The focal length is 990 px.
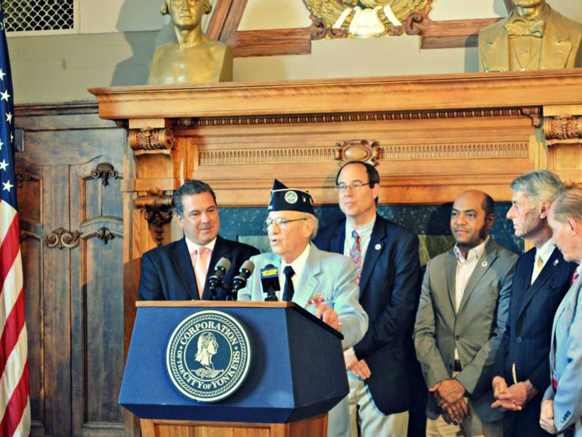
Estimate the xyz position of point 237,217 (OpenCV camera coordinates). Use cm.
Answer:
(-29, 0, 547)

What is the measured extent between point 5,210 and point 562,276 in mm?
2990

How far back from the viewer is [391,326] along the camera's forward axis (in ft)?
15.3

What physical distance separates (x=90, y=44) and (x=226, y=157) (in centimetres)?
132

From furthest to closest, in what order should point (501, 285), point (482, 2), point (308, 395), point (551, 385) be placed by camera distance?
point (482, 2)
point (501, 285)
point (551, 385)
point (308, 395)

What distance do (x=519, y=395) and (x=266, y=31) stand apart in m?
2.56

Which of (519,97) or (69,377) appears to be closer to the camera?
(519,97)

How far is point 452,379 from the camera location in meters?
4.59

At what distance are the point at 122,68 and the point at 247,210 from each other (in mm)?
1297

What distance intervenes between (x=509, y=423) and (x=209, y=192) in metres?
1.78

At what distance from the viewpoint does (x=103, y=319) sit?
5.84 m

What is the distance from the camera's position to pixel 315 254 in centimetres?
423

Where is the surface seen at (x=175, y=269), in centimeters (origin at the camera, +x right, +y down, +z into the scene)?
(-57, 25, 490)

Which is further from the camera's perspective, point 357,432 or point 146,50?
point 146,50

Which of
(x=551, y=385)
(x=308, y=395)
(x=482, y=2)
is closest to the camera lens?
(x=308, y=395)

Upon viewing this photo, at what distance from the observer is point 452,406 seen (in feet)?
15.0

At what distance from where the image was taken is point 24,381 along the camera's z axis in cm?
535

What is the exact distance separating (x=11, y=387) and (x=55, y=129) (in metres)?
1.55

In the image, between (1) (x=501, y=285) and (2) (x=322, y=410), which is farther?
(1) (x=501, y=285)

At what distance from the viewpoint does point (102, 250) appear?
5849mm

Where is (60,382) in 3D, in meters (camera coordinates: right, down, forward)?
(-1.36, 0.97, 5.89)

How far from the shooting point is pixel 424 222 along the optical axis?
5250mm

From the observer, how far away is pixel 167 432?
318 cm
